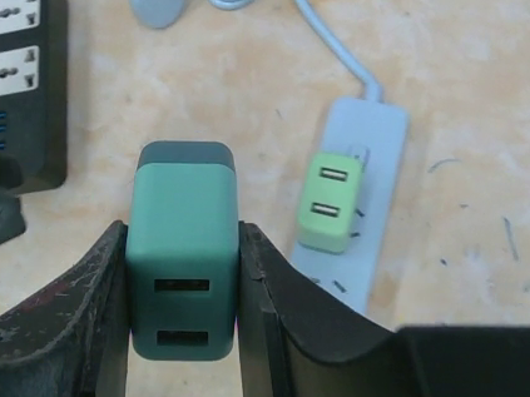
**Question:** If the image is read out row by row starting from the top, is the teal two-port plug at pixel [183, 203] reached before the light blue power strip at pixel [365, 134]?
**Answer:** no

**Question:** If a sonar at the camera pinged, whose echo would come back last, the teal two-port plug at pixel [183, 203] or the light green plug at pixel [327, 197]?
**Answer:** the light green plug

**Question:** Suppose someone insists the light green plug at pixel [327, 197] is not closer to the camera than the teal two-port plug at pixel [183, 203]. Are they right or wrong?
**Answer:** right

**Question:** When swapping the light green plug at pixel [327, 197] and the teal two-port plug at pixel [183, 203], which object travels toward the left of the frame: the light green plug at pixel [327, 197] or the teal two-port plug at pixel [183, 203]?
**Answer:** the light green plug

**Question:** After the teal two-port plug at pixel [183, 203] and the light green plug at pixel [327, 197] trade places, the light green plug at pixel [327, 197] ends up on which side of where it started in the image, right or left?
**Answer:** left

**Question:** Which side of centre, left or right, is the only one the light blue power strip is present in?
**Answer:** right

